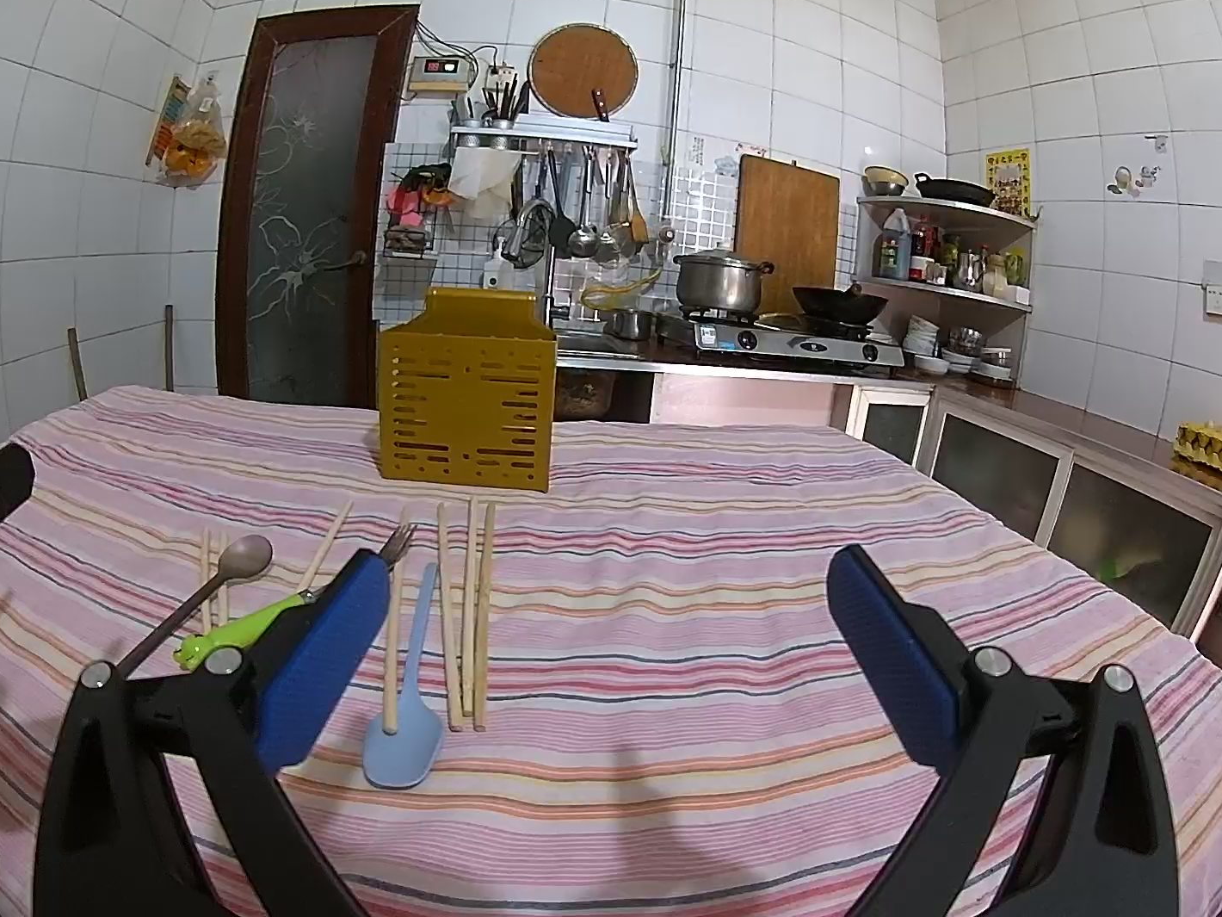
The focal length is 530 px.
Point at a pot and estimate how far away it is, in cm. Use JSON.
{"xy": [720, 281], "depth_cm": 139.6}
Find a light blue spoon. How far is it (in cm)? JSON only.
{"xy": [410, 699], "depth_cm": 19.5}
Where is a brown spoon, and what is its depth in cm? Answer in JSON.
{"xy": [208, 591], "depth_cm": 22.4}
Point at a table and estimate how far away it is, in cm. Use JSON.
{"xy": [733, 544], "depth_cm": 37.0}
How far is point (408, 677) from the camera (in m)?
0.209
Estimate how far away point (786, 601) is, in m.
0.296
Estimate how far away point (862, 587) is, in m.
0.092
